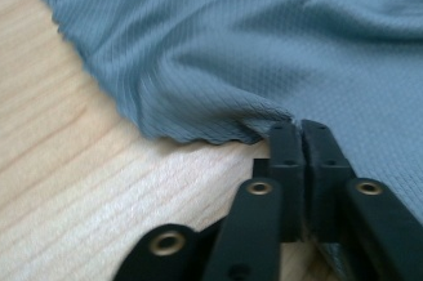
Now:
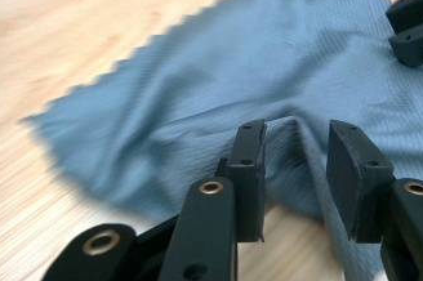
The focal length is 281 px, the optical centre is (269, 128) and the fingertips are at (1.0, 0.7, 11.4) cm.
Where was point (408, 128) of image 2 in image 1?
out of view
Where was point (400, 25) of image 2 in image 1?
out of view
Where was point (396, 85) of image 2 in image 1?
out of view
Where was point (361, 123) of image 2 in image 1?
[384, 10]
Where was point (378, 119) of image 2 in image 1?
[401, 8]
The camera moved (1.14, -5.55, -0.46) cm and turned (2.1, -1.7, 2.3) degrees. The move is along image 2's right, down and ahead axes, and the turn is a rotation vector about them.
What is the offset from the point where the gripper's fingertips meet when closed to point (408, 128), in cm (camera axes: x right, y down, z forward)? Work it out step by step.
In image 1: out of view, so can't triangulate
Depth ≈ 12.8 cm
Right of the camera = (x - centre x) * depth / focal length = (408 - 269) * 12.8 / 281 = 6.3 cm
Down from the camera = (y - centre y) * depth / focal length = (128 - 128) * 12.8 / 281 = 0.0 cm
Offset = (right, down, depth) - fingertips = (6.3, 0.0, 12.8) - (1.0, 0.7, 11.4) = (5.3, -0.7, 1.4) cm
Would the fingertips close on that exact spot? no
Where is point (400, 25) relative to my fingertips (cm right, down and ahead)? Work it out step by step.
In image 1: out of view, so can't triangulate
Depth ≈ 17.7 cm
Right of the camera = (x - centre x) * depth / focal length = (400 - 269) * 17.7 / 281 = 8.3 cm
Down from the camera = (y - centre y) * depth / focal length = (25 - 128) * 17.7 / 281 = -6.5 cm
Offset = (right, down, depth) - fingertips = (8.3, -6.5, 17.7) - (1.0, 0.7, 11.4) = (7.3, -7.2, 6.3) cm
Would the fingertips close on that exact spot? no
